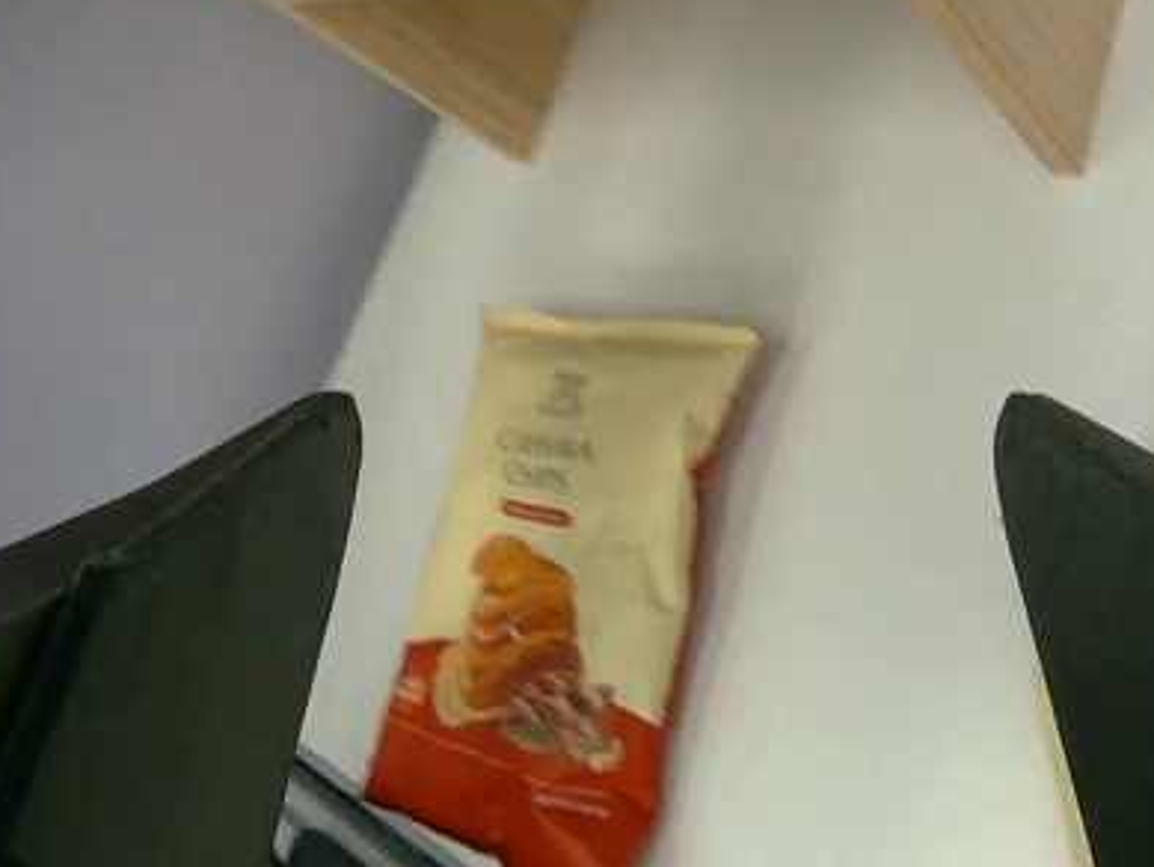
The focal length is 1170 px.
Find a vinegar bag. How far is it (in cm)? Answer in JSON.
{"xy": [538, 684], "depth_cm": 54.5}
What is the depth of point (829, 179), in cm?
62.5
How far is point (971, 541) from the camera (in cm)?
49.8
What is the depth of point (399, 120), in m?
0.902
